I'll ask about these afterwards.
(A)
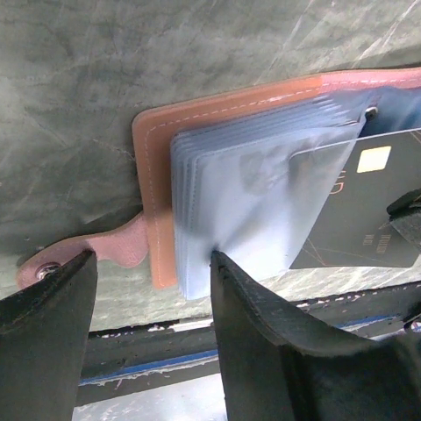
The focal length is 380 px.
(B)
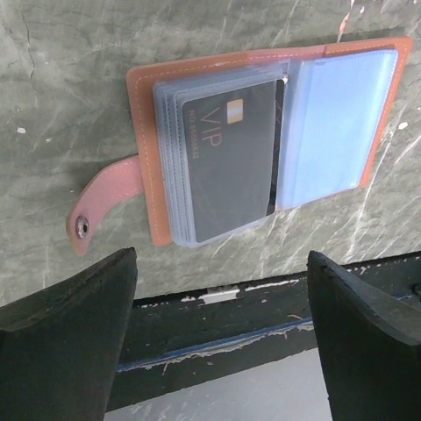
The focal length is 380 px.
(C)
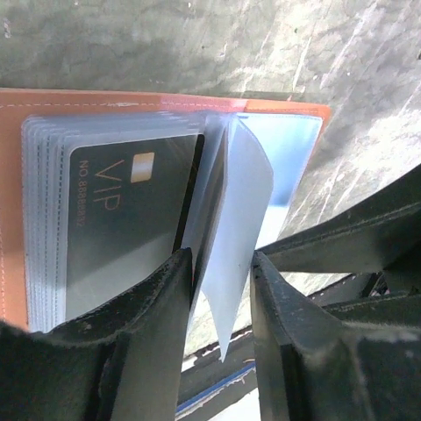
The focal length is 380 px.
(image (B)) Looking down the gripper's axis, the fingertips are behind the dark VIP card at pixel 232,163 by 6 cm.
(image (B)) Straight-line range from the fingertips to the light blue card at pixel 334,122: 12 cm.
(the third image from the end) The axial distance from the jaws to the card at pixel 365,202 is 1 cm.
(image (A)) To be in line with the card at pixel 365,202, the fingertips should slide 8 cm right.
